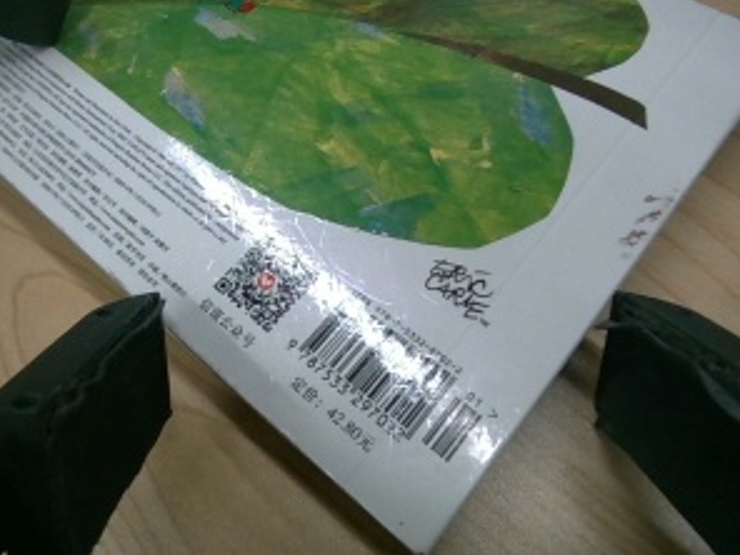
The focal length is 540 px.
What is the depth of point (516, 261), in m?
0.084
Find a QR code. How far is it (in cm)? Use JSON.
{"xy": [266, 281], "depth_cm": 8.8}
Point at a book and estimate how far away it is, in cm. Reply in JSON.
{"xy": [383, 171], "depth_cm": 9.3}
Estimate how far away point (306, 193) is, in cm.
9.3
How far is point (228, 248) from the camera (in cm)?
9.1
